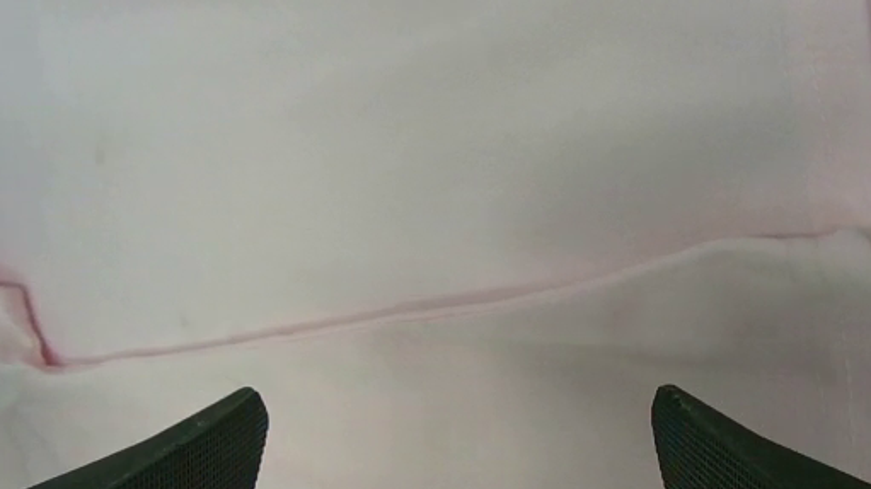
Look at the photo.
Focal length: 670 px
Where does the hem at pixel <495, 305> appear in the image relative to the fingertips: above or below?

above

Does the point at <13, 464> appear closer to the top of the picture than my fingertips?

no

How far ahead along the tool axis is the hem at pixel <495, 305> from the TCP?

6 cm

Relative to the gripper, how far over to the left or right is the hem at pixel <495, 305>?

right by 1 cm

